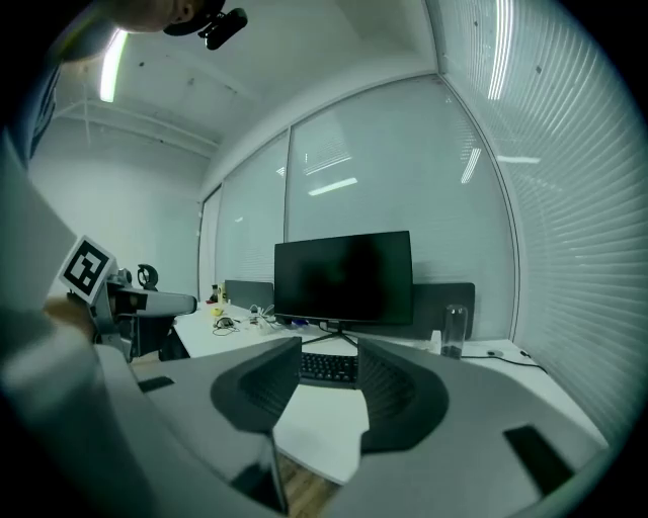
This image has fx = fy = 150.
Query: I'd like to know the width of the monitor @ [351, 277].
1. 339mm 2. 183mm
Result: 1. 339mm
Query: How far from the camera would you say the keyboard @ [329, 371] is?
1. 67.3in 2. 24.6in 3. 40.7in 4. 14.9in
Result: 4. 14.9in
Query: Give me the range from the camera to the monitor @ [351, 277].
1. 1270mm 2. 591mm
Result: 2. 591mm
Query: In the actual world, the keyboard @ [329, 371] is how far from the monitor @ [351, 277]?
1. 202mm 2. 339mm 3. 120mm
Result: 2. 339mm
